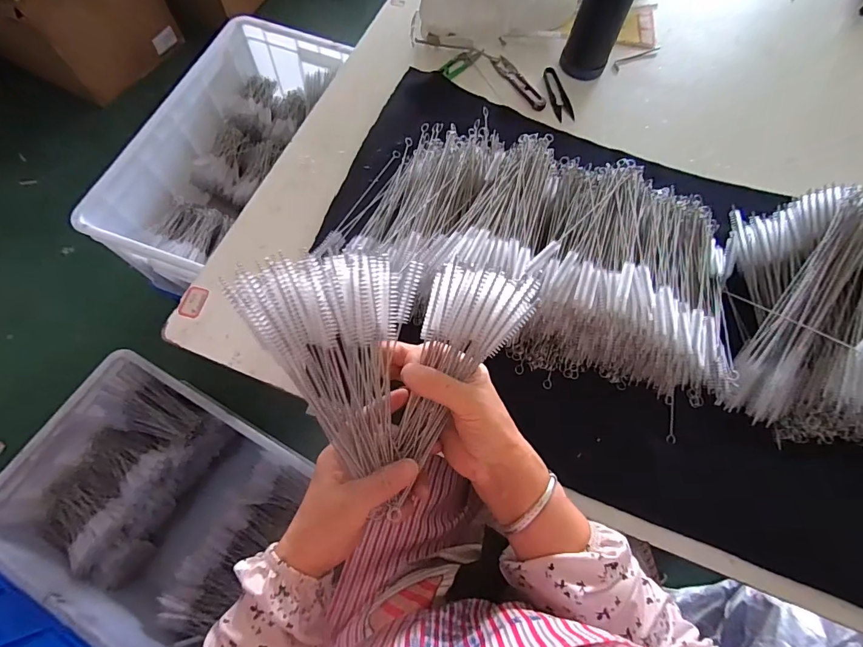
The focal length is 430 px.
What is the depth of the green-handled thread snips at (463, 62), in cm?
65.6
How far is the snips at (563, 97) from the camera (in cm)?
64.1
